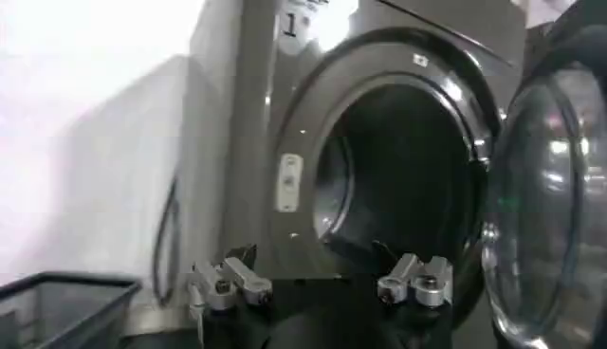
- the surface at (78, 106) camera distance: 92.4 cm.
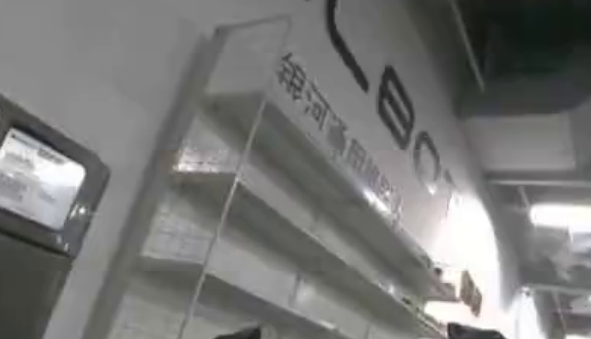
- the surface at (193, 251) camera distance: 190.2 cm.
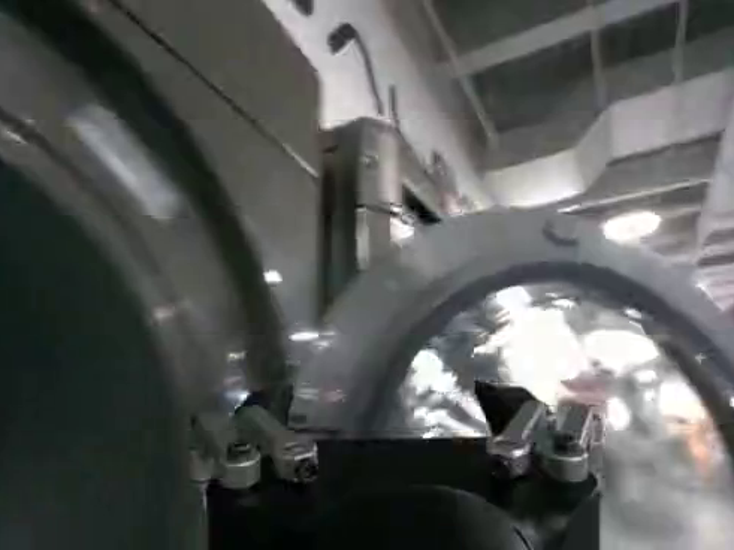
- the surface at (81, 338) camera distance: 28.8 cm.
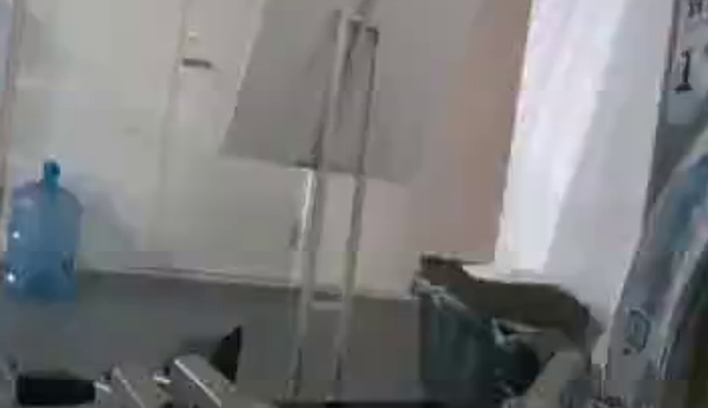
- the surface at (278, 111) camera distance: 150.0 cm.
